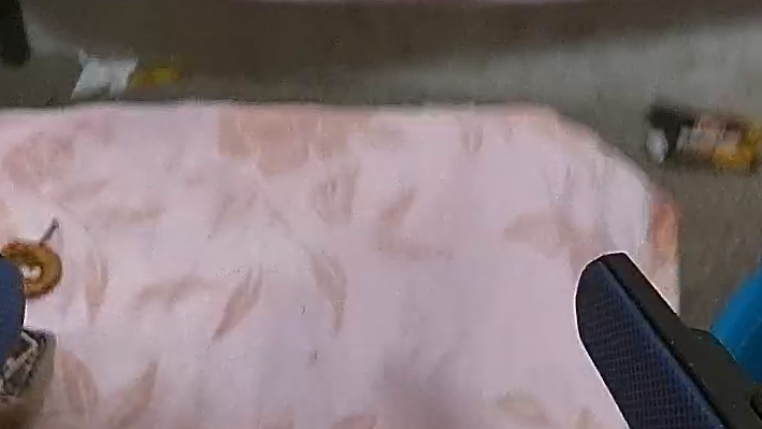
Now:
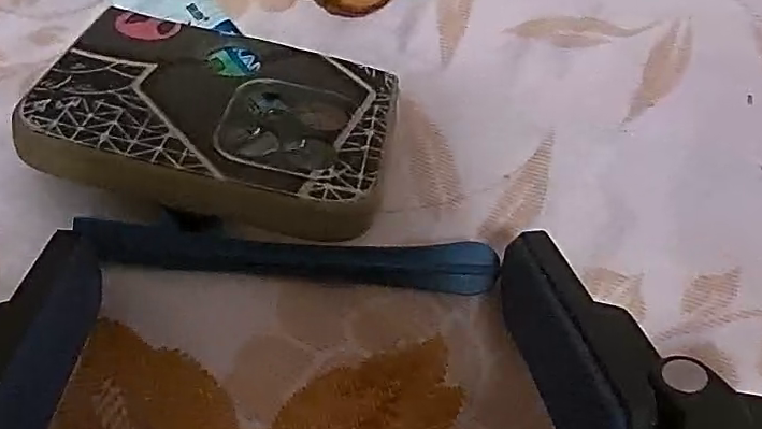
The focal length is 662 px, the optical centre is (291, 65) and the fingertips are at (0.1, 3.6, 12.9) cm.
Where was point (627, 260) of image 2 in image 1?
[207, 427]
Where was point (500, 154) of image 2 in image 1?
[124, 374]
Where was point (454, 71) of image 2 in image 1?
[96, 327]
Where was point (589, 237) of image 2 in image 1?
[181, 416]
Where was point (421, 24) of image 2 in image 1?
[75, 299]
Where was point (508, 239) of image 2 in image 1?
[125, 425]
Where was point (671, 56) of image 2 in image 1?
[246, 293]
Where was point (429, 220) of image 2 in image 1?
[75, 419]
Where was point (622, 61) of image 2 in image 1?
[210, 304]
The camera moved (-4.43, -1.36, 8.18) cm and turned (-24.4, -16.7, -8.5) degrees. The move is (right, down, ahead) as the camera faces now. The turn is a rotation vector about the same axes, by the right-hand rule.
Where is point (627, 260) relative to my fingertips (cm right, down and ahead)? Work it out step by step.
In image 1: (207, 427)
Lens distortion: too large to triangulate
Depth ≈ 11.0 cm
Right of the camera ≈ 6.4 cm
Down from the camera ≈ 3.7 cm
From the fingertips = (right, down, depth) - fingertips = (6.4, 3.7, 11.0) - (0.1, 3.6, 12.9) = (6.3, 0.1, -1.9) cm
If I closed now, would that point be between the fingertips? no
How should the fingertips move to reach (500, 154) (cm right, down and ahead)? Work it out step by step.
In image 1: (124, 374)
Lens distortion: too large to triangulate
Depth ≈ 13.4 cm
Right of the camera ≈ 4.4 cm
Down from the camera ≈ 1.9 cm
From the fingertips = (right, down, depth) - fingertips = (4.4, 1.9, 13.4) - (0.1, 3.6, 12.9) = (4.3, -1.7, 0.5) cm
If I closed now, would that point be between the fingertips? maybe
